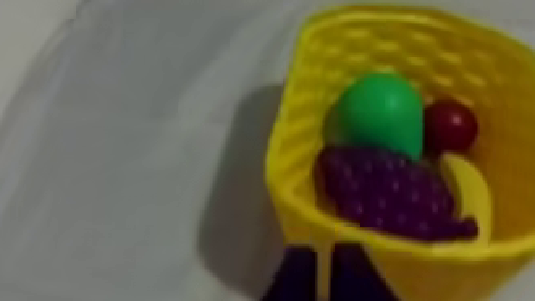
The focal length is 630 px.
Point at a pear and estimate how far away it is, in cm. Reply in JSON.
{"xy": [377, 115], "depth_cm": 47.2}
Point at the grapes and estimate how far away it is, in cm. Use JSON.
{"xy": [388, 193], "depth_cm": 40.9}
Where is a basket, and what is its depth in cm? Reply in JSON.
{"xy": [503, 267], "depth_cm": 36.0}
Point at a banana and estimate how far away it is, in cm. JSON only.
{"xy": [469, 188], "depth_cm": 47.0}
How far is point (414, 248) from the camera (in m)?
0.344
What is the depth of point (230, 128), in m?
0.555
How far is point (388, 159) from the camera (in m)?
0.436
